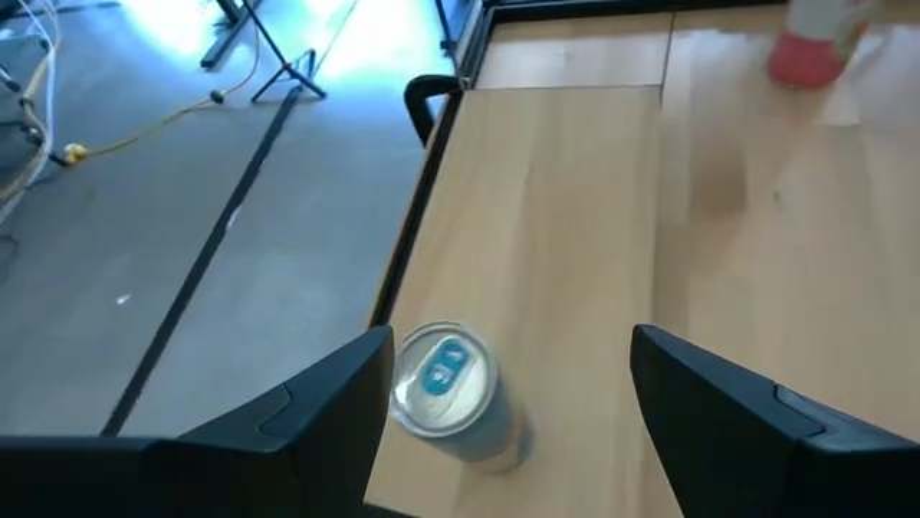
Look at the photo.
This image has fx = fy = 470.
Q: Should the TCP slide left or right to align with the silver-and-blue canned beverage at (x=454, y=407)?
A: Left, no doubt.
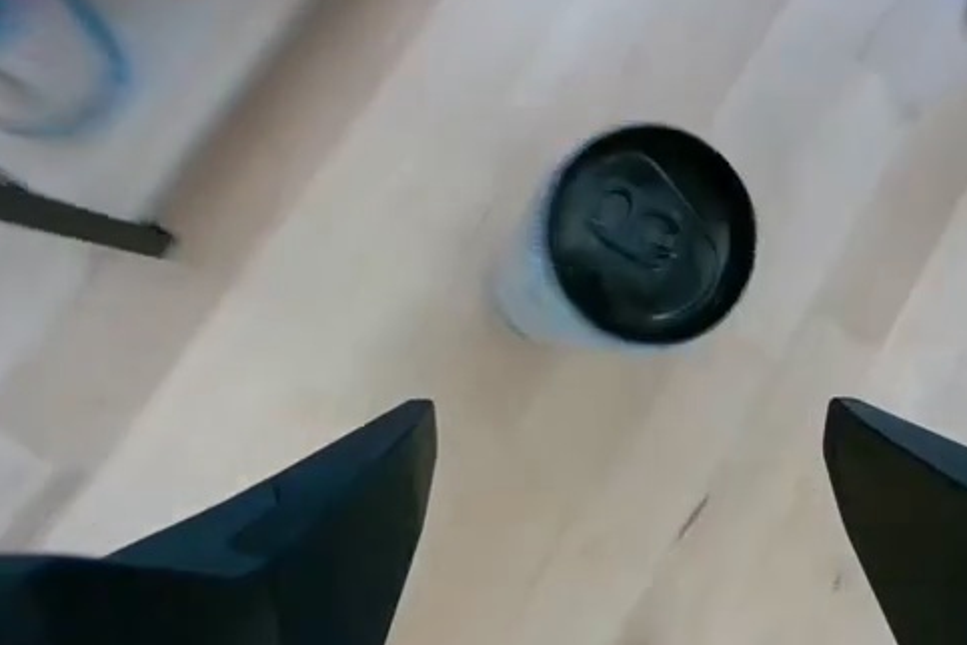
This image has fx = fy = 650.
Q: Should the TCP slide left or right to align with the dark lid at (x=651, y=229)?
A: Right, no doubt.
